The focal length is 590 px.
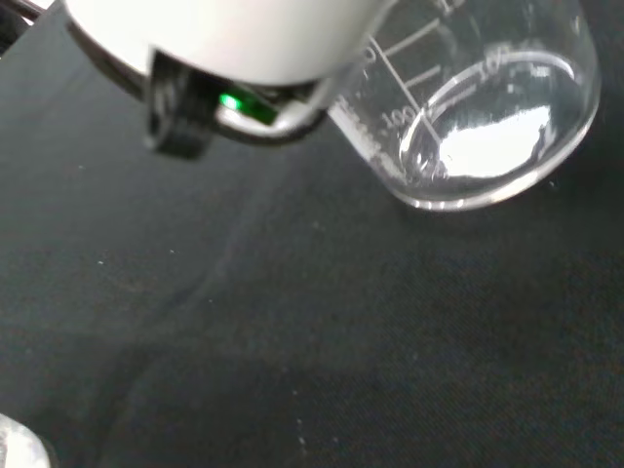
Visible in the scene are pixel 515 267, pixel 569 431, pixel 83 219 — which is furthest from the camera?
pixel 83 219

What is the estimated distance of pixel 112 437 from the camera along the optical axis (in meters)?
0.18

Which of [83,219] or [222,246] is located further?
[83,219]

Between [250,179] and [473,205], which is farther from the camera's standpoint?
[250,179]

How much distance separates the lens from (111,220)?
0.26 metres

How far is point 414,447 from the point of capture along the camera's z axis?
12.6 centimetres

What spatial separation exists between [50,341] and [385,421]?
14.7cm

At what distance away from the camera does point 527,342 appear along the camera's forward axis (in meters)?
0.13

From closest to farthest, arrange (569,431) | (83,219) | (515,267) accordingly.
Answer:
1. (569,431)
2. (515,267)
3. (83,219)

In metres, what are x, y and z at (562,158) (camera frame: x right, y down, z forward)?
(0.063, -0.019, 0.153)

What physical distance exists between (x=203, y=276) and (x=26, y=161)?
22.3 centimetres

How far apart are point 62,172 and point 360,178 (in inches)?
8.03

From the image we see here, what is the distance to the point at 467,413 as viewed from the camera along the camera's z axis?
0.12 metres

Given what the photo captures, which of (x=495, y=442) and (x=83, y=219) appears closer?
(x=495, y=442)

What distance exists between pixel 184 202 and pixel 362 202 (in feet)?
0.28

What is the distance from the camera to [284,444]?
14.4 centimetres

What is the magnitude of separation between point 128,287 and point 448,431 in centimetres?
13.9

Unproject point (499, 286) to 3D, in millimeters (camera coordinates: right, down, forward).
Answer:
(43, 12, 140)

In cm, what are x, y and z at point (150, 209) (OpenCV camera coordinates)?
(-6.9, -1.1, 25.0)

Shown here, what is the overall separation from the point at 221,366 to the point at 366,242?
5.5 centimetres

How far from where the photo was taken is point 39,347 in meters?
0.23

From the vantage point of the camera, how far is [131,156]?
29.3 cm

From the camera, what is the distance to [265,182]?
0.713 ft
